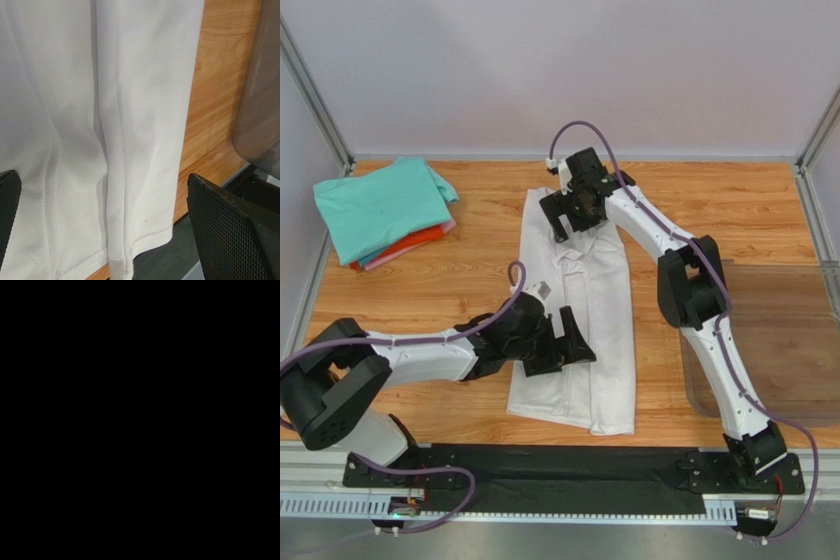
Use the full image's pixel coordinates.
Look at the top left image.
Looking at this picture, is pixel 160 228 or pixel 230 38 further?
pixel 160 228

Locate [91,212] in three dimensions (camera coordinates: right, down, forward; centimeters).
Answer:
(-3.5, 5.2, 20.5)

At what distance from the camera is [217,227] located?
11.3 centimetres

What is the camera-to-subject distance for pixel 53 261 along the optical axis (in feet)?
0.635

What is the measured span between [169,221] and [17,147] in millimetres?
201

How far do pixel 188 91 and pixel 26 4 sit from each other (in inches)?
5.97

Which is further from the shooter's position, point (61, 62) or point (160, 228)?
point (160, 228)

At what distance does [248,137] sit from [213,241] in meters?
0.239

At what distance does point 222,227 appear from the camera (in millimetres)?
108

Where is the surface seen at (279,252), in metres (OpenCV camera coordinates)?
(0.034, 0.027, 0.075)

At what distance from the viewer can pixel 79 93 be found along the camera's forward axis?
16.0 centimetres

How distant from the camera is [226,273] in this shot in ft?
0.342

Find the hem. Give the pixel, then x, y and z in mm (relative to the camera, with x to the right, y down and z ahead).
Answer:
(129, 255), at (-10, 102, 258)

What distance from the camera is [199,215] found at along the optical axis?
13.3 centimetres

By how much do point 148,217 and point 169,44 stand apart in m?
0.151

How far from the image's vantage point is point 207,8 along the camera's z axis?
8.90 inches

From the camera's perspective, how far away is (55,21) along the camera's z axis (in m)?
0.134

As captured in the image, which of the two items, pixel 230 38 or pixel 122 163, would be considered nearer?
pixel 122 163
